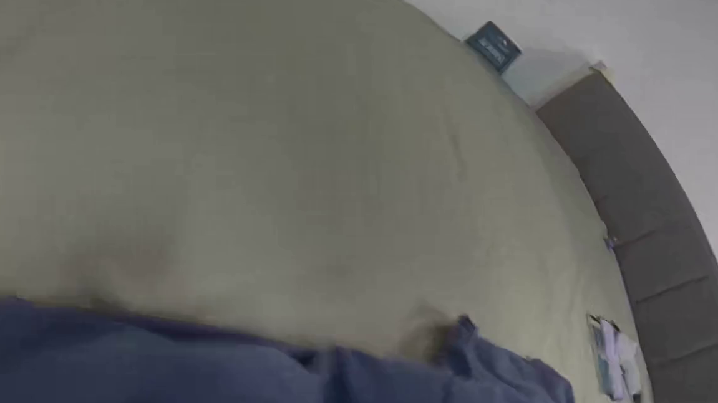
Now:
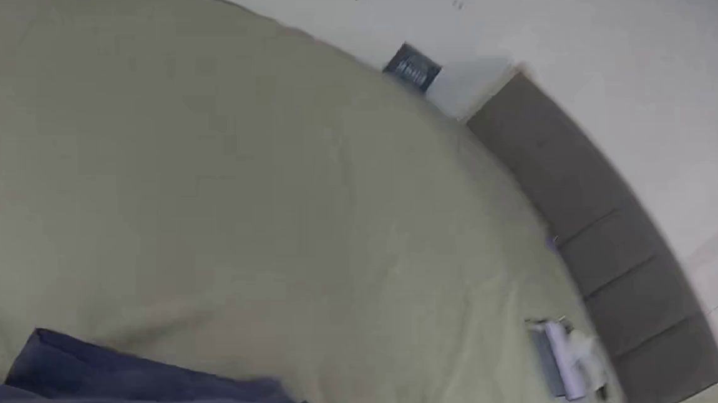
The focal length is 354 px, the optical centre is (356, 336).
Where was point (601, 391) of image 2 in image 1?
[637, 396]
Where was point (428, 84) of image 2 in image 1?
[506, 66]
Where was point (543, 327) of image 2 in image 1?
[599, 325]
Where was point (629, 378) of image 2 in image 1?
[658, 389]
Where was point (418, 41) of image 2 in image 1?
[502, 21]
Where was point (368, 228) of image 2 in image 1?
[479, 201]
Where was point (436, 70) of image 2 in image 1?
[516, 53]
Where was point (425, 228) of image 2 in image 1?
[518, 210]
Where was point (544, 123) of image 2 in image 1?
[615, 126]
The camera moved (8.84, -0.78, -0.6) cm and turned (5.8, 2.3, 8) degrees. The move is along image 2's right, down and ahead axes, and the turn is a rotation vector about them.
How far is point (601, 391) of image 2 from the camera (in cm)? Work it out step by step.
In image 1: (637, 396)
Lens distortion: too large to triangulate
Depth by eye ≈ 63.5 cm
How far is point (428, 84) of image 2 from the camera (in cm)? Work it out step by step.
In image 1: (506, 66)
Lens distortion: too large to triangulate
Depth by eye ≈ 101.2 cm
